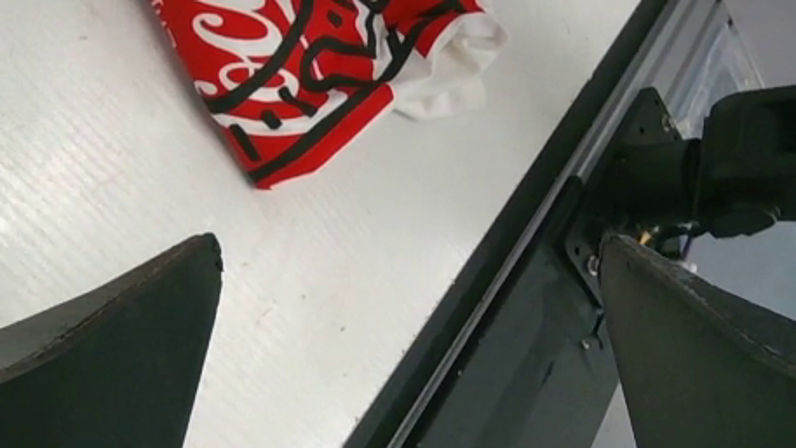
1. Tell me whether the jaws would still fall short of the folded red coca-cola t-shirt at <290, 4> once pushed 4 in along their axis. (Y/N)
Y
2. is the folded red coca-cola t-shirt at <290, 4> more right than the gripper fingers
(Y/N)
N
